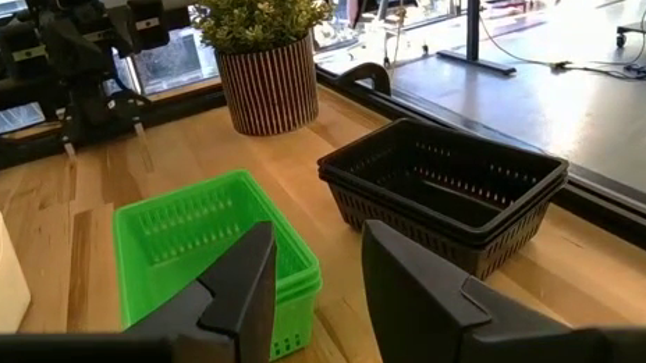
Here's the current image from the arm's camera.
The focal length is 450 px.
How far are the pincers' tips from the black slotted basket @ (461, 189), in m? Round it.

0.34 m

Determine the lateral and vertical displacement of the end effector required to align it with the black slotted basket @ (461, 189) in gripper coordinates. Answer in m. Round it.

0.16 m right, 0.11 m down

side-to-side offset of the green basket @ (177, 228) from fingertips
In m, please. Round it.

0.10 m left

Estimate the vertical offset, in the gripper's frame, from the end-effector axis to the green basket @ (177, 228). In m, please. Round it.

0.13 m down

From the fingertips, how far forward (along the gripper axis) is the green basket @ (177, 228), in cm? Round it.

24 cm

